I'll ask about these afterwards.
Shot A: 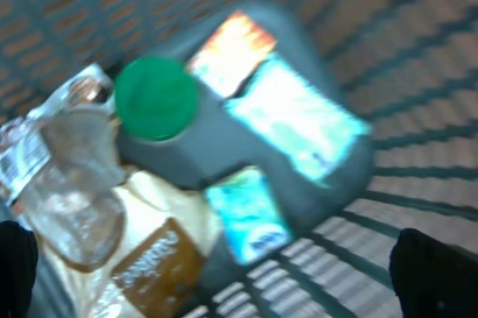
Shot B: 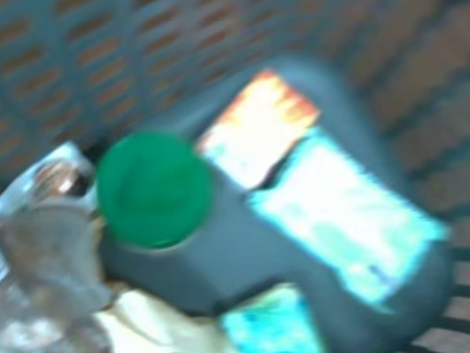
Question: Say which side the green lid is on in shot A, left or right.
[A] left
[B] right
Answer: [A] left

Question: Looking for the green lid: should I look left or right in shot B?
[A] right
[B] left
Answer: [B] left

